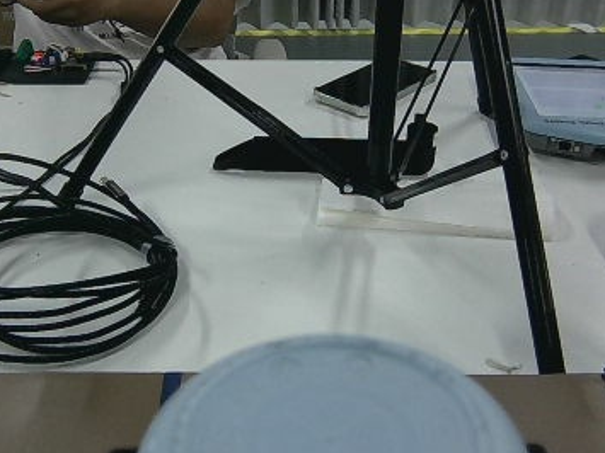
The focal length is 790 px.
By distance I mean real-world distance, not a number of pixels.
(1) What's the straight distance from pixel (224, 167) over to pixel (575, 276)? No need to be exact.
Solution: I'd say 35 centimetres.
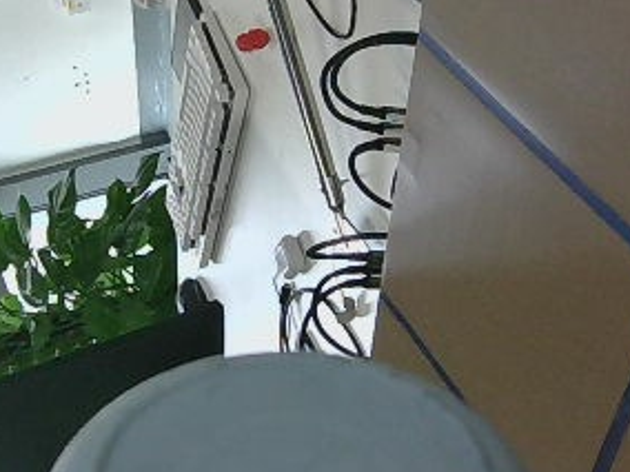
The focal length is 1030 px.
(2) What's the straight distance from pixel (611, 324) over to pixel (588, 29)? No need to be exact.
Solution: I'd say 16 centimetres.
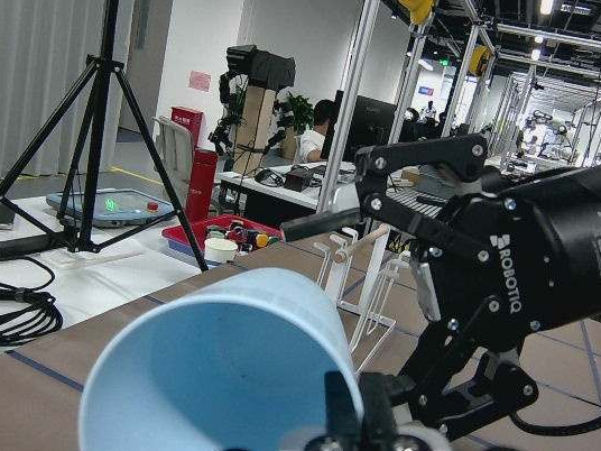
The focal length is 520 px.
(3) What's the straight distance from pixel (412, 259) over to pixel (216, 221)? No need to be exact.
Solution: I'd say 124 centimetres.
